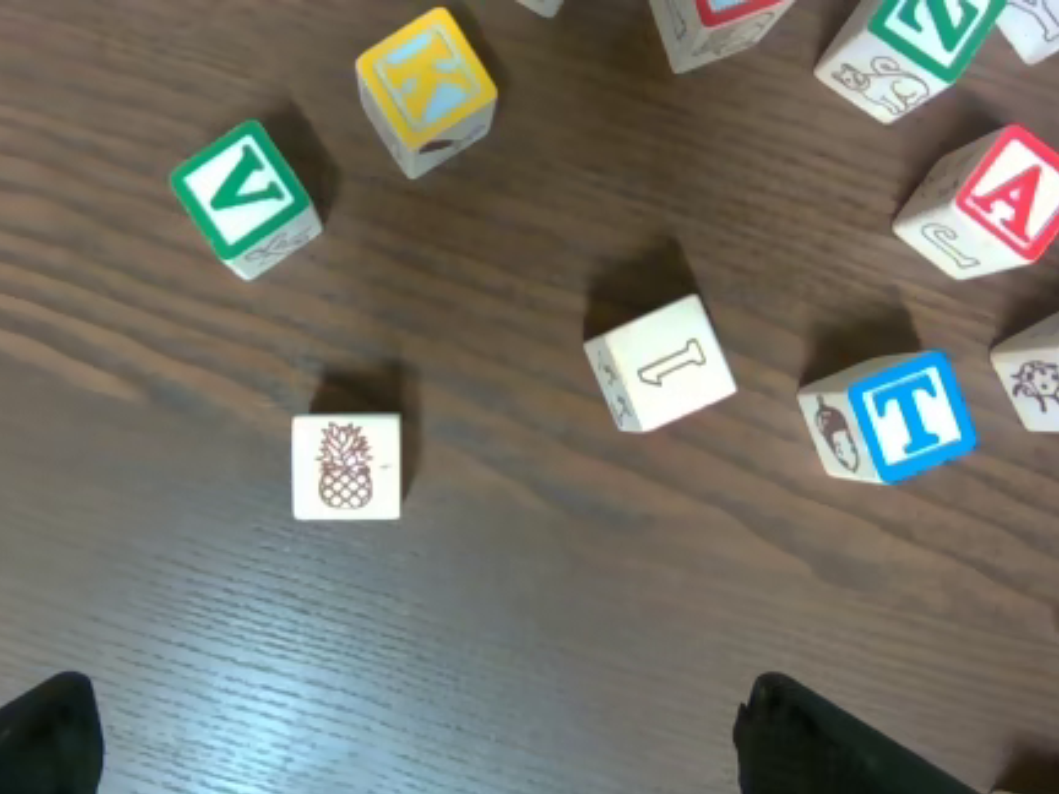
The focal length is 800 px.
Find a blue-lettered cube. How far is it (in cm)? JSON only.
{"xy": [888, 420], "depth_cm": 22.3}
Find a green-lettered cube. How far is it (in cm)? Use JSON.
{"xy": [246, 199], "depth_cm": 22.0}
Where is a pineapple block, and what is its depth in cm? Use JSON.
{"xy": [344, 442], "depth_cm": 22.3}
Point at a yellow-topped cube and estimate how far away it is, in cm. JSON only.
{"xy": [425, 86], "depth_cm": 22.0}
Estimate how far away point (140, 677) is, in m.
0.256
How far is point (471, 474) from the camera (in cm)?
25.3
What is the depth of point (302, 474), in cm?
22.3
